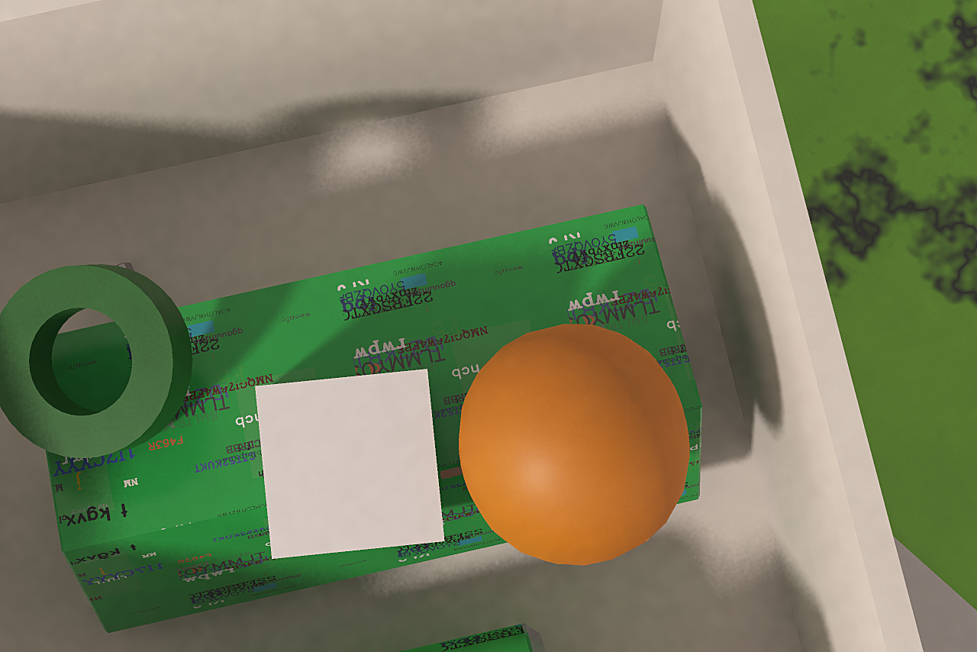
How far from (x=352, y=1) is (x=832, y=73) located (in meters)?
0.20

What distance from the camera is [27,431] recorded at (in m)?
0.80

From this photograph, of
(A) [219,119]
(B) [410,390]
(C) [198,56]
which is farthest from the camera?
(A) [219,119]

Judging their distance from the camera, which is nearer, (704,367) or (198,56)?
(198,56)

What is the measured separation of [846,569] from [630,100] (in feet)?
0.76

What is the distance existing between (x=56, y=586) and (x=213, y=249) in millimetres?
125

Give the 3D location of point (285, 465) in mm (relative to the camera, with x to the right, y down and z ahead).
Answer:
(-58, 40, 769)

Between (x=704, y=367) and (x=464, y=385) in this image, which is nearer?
(x=464, y=385)

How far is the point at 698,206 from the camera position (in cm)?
89.4

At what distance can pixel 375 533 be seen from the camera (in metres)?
0.77

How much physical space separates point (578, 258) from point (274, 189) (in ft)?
0.44

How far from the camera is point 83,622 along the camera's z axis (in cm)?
88.6

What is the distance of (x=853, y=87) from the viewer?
3.051ft

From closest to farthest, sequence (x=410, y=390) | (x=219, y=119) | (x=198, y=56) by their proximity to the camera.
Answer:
(x=410, y=390) < (x=198, y=56) < (x=219, y=119)

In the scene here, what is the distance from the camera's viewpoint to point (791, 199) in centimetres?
74.4

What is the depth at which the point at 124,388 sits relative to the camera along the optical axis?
2.705 ft

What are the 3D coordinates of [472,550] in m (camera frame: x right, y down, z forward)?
(-0.005, 0.072, 0.870)

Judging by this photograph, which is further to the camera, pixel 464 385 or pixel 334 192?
pixel 334 192

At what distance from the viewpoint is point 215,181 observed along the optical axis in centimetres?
91.9

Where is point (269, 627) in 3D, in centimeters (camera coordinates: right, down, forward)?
(-7.2, 9.9, 88.5)

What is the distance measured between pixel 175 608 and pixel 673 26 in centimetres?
24.4

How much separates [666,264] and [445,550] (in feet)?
0.42

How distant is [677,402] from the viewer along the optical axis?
2.524ft
